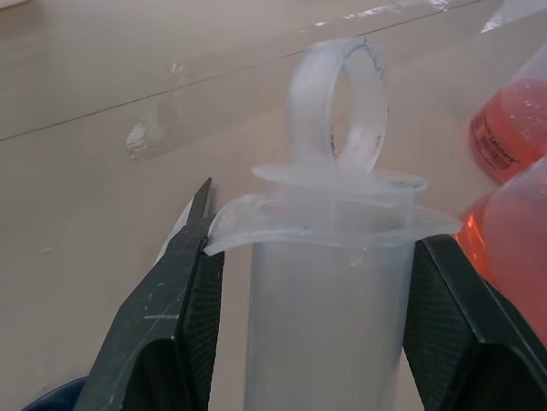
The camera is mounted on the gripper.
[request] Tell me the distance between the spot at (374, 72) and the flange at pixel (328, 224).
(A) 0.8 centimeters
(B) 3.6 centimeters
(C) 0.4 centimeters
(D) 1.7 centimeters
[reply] B
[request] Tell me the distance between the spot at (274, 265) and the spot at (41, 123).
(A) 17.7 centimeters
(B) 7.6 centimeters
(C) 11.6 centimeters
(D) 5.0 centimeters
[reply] A
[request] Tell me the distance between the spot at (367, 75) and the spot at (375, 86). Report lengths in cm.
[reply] 0.5 centimeters.
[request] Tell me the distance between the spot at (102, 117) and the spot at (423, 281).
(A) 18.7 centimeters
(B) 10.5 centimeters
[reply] A
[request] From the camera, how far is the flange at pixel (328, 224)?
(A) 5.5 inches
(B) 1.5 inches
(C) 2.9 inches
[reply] C
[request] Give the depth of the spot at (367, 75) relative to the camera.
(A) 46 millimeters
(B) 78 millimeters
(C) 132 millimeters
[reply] B
